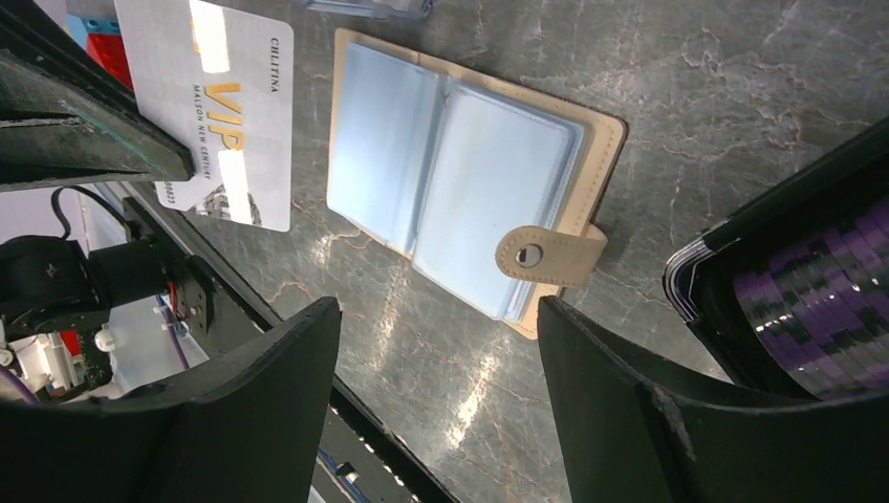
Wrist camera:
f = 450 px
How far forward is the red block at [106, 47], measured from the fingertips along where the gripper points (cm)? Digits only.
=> 31
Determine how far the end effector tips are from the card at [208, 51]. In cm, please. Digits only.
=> 11
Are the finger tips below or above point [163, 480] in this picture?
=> above
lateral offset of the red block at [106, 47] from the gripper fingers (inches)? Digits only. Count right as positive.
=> -12
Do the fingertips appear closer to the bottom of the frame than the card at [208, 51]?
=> yes
